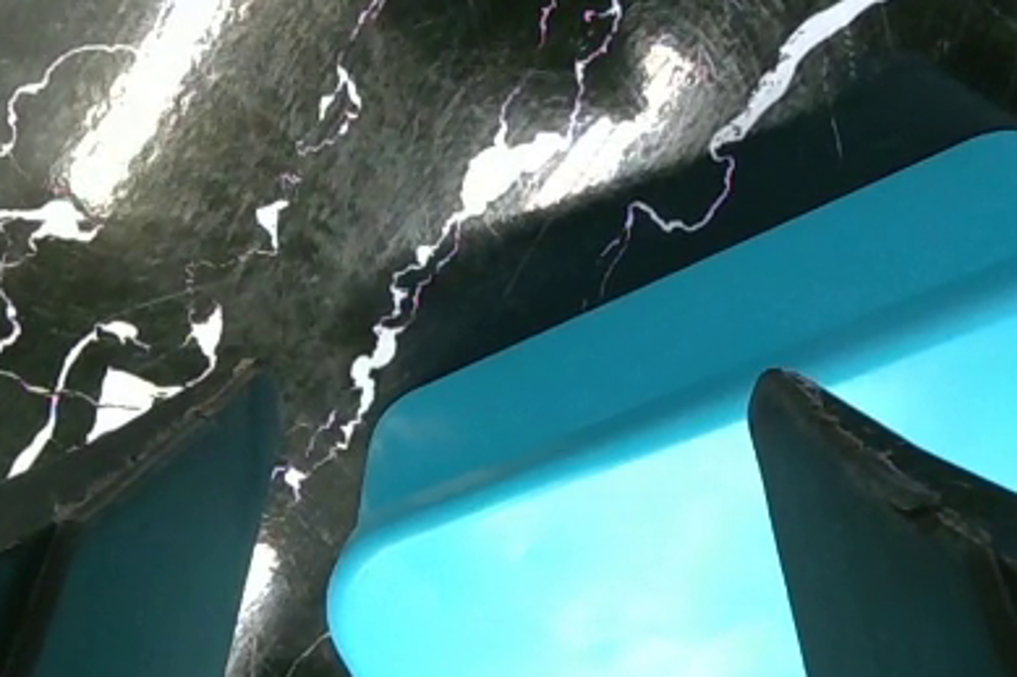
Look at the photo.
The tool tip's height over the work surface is 3.4in.
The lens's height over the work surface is 8.4in.
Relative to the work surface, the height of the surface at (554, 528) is 2.5in.
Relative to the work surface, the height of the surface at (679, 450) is 2.5in.
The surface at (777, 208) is 0.0in above the work surface.
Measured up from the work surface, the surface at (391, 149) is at 0.0in.
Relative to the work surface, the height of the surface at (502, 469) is 2.2in.
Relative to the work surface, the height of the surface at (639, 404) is 2.1in.
